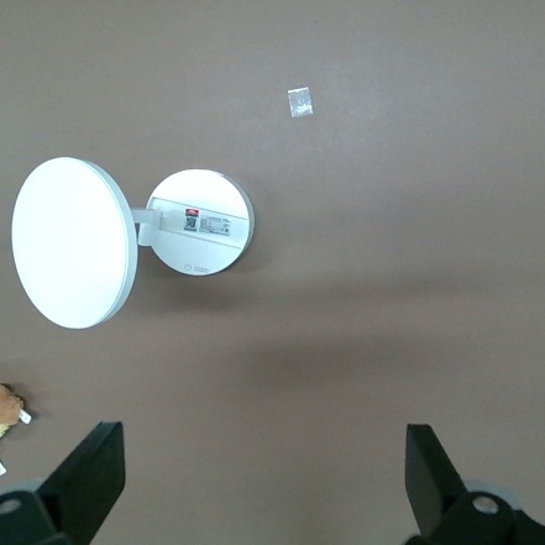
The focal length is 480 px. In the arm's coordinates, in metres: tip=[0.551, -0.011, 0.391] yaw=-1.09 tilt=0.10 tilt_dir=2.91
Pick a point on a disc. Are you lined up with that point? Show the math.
Disc: pixel (119, 237)
Where the gripper would land: (311, 250)
Error right in the image ~ -0.113 m
Error up in the image ~ 0.049 m
Image right, in the arm's axes = (cos(yaw), sin(yaw)) = (cos(-1.09), sin(-1.09)) = (0.462, -0.887)
Image up, in the arm's axes = (-sin(yaw), cos(yaw)) = (0.887, 0.462)
Move = error right * image right + error up * image up = -0.113 * (0.462, -0.887) + 0.049 * (0.887, 0.462) = (-0.009, 0.123) m
Target = tip + move = (0.551, -0.011) + (-0.009, 0.123) = (0.542, 0.112) m
Distance to move = sqrt((-0.009)**2 + 0.123**2) = 0.123 m
Lined up (within 0.02 m)? 0.123 >= 0.02, so no
